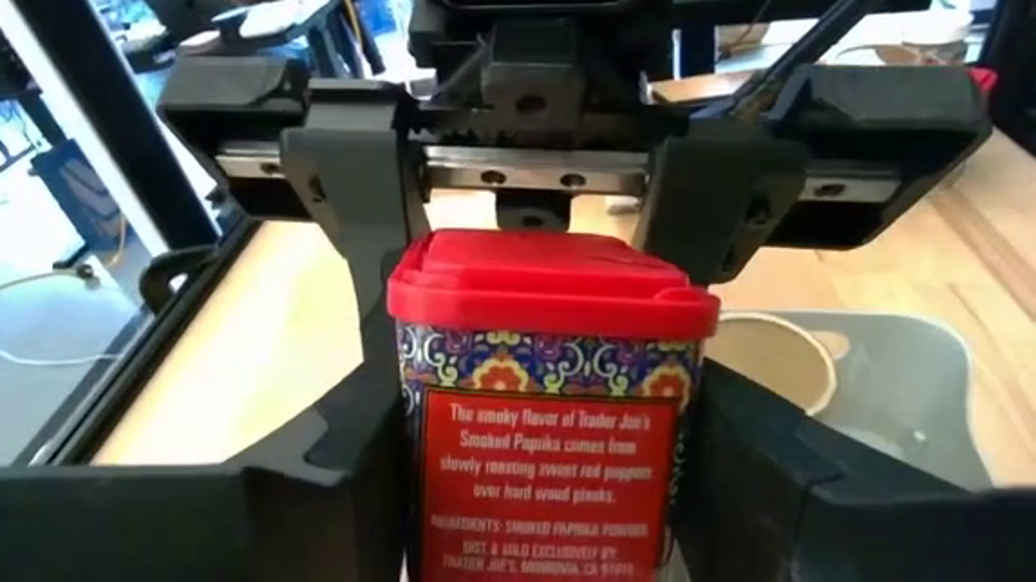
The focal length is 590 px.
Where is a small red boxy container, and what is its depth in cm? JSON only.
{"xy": [555, 326], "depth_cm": 7.4}
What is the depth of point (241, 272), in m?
0.576
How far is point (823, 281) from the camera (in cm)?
40.6
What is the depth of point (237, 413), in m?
0.425
